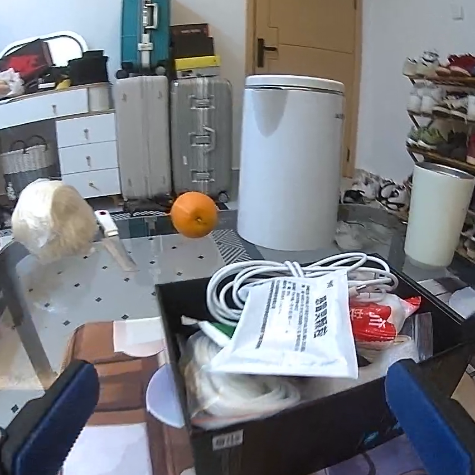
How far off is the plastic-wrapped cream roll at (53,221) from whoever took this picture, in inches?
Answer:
approximately 14.6 inches
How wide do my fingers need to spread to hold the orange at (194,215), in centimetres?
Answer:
approximately 6.5 centimetres
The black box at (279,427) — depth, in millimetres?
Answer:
approximately 133 millimetres
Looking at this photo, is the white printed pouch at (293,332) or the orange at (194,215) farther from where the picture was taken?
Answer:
the orange
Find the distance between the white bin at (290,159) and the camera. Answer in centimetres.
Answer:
approximately 40.3 centimetres
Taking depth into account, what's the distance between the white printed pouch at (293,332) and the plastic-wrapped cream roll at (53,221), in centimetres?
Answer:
approximately 33.7 centimetres
